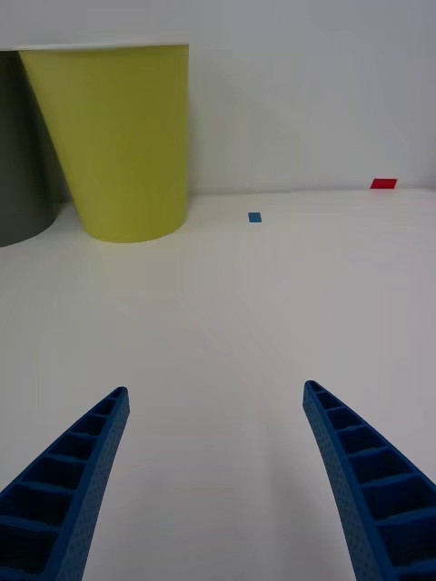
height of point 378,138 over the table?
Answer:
Relative to the table, the height of point 378,138 is 9.0 centimetres.
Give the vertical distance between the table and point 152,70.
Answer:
Point 152,70 is 20.4 centimetres above the table.
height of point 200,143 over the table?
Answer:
Point 200,143 is 8.9 centimetres above the table.
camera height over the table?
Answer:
The lens's height over the table is 22.5 centimetres.
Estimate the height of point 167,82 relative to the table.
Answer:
Measured up from the table, point 167,82 is at 19.1 centimetres.
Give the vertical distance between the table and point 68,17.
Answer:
Relative to the table, the height of point 68,17 is 26.0 centimetres.
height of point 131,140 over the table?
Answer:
Relative to the table, the height of point 131,140 is 13.5 centimetres.
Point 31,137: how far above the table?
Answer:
Relative to the table, the height of point 31,137 is 12.8 centimetres.
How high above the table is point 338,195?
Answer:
Measured up from the table, point 338,195 is at 0.0 centimetres.
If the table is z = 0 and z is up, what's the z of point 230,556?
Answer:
Measured up from the table, point 230,556 is at 0.0 centimetres.
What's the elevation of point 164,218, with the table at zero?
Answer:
Measured up from the table, point 164,218 is at 2.6 centimetres.
